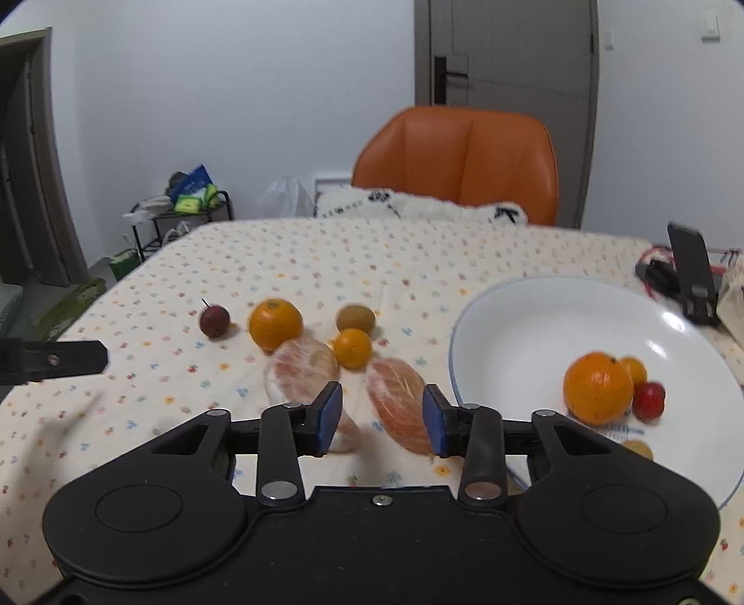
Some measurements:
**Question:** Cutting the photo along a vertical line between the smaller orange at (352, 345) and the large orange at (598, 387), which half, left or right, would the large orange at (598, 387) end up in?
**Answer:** Right.

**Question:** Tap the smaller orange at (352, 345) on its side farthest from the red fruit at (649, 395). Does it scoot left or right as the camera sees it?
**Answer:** Right.

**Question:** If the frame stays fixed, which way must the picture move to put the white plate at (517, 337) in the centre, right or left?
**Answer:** Left.

